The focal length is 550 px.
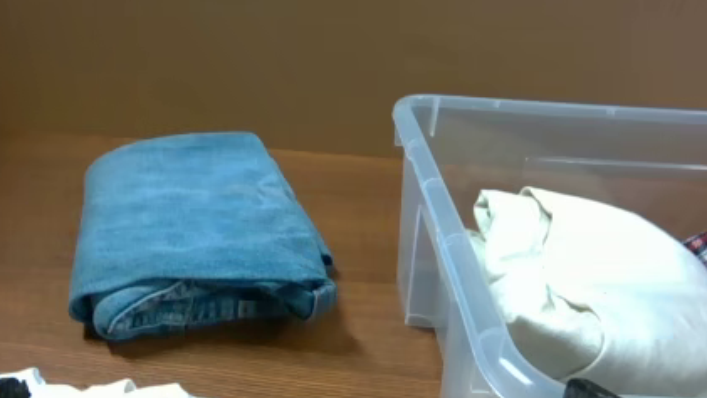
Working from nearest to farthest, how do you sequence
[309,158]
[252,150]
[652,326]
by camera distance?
[652,326] → [252,150] → [309,158]

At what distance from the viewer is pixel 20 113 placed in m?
0.602

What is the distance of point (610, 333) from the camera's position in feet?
0.817

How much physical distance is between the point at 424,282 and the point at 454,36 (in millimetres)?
302

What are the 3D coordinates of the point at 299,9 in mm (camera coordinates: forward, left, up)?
(549, 55, 190)

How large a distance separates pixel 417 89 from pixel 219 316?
1.127 ft

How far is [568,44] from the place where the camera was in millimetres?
565

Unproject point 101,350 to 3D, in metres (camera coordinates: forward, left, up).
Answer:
(0.322, 0.157, -0.094)

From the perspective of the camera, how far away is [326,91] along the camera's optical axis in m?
0.589

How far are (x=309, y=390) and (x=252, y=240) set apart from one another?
105mm

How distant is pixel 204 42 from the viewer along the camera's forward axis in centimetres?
56.6

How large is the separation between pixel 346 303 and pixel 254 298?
0.246ft

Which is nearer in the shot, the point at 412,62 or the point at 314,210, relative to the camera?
the point at 314,210

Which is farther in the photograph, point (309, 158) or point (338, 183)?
point (309, 158)

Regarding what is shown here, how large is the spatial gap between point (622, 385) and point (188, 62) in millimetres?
496

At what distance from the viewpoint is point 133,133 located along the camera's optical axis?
612 millimetres

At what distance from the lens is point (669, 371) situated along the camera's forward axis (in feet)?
0.810

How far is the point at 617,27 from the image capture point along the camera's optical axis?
0.557m

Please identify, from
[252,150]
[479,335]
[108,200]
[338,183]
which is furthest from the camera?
[338,183]

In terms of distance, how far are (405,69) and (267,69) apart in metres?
0.145

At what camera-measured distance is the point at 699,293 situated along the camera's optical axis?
0.980 feet

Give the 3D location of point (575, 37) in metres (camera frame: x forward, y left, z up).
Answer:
(0.562, -0.216, 0.158)
